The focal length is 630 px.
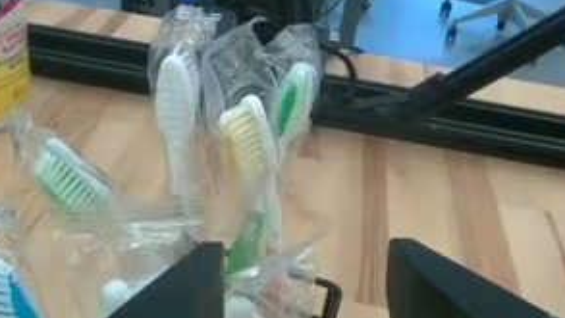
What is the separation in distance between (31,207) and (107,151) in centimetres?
8.8

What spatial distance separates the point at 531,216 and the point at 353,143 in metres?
0.160

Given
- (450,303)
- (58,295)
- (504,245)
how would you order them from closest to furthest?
1. (450,303)
2. (58,295)
3. (504,245)

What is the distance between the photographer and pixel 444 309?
0.083m

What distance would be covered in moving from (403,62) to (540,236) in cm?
28.8

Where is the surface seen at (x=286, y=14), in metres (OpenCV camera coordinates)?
(0.002, -0.106, 0.458)

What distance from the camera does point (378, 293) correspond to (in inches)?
16.36

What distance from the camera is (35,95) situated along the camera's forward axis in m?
0.560

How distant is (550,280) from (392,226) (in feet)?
0.380

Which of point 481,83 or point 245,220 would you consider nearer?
point 245,220

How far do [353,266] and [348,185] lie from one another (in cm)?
9.5

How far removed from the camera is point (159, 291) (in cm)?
8.2

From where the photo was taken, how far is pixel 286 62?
237 millimetres

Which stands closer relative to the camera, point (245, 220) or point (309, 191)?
point (245, 220)

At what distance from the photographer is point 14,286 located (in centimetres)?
15.4

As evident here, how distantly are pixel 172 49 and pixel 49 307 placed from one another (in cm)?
21.7

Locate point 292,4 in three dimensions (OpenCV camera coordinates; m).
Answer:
(0.006, -0.113, 0.457)

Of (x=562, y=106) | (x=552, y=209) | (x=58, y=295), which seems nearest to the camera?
(x=58, y=295)

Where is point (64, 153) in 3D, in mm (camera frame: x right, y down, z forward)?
(-75, -2, 211)

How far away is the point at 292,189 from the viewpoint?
1.630 feet

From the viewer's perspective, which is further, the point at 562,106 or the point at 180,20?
the point at 562,106

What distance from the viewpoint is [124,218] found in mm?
213

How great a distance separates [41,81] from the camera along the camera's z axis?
58.1 cm
